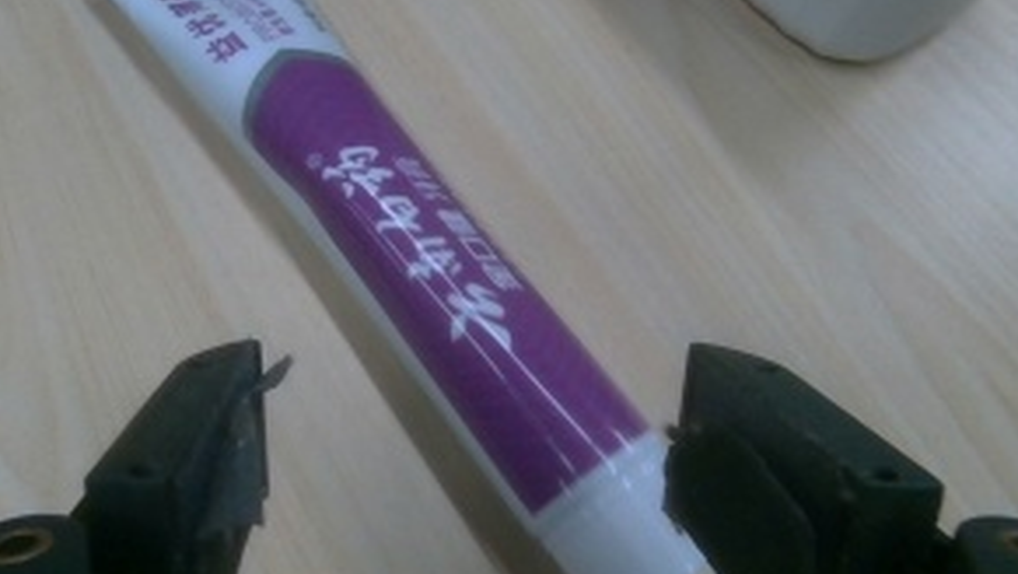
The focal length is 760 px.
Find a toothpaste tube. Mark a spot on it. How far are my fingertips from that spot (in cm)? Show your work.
Where the fingertips would meet: at (461, 387), depth ≈ 11.2 cm
Toothpaste tube: at (568, 453), depth ≈ 12.9 cm
Forward = object depth - fingertip depth = 12.9 - 11.2 = 1.7 cm
Right of the fingertips ≈ 2.0 cm
Down from the fingertips ≈ 1.2 cm
Total distance = √(forward² + right² + down²) = √(1.7² + 2.0² + 1.2²) = 2.9 cm
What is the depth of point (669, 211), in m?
0.19
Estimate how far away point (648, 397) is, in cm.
16.8
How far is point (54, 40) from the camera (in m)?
0.20
